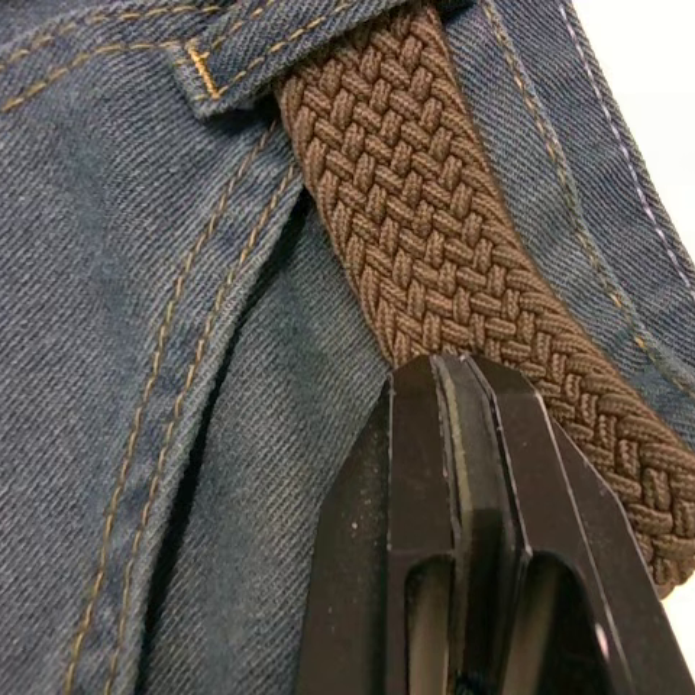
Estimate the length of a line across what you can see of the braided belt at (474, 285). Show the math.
Actual span ≈ 10.0 cm
Endpoints: (326, 51), (668, 590)
Span in the image = sqrt((668 - 326)^2 + (590 - 51)^2) = 638 px
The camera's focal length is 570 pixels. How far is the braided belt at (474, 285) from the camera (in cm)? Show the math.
Depth = focal length * actual span / span in the image = 570 * 10.0 / 638 = 8.9 cm
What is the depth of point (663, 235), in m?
0.105
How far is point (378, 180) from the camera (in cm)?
9.2
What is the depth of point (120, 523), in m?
0.083
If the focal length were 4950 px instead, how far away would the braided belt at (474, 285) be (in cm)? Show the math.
Depth = focal length * actual span / span in the image = 4950 * 10.0 / 638 = 77.6 cm
